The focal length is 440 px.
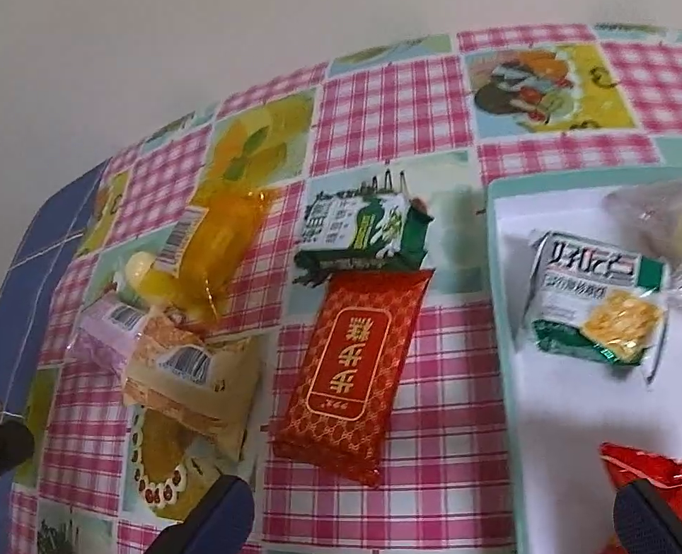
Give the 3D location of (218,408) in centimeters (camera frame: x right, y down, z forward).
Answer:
(-6.5, 6.5, 21.3)

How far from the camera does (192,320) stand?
27.4 centimetres

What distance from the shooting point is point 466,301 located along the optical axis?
0.216 meters

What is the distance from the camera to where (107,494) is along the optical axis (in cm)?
24.2

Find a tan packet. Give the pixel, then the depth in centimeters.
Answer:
(192, 381), 21.4 centimeters

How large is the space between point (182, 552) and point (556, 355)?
0.171 meters

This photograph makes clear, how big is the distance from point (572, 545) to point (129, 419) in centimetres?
27.6

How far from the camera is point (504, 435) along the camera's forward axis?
172 millimetres

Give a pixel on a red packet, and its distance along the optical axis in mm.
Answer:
[349, 373], 207 mm

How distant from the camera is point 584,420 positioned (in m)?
0.157

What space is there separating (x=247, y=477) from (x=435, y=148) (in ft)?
0.775

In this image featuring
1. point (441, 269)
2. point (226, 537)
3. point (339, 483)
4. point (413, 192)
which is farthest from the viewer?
point (413, 192)

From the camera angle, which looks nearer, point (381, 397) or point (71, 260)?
point (381, 397)

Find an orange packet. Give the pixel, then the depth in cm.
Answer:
(221, 234), 27.6 cm

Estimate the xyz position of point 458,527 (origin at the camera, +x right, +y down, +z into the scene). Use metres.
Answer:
(0.047, 0.105, 0.157)

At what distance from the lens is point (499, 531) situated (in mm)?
149

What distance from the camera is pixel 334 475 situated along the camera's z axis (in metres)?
0.192

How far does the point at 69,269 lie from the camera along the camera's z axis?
423 millimetres

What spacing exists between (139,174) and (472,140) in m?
0.359

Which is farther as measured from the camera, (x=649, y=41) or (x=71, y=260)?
(x=71, y=260)
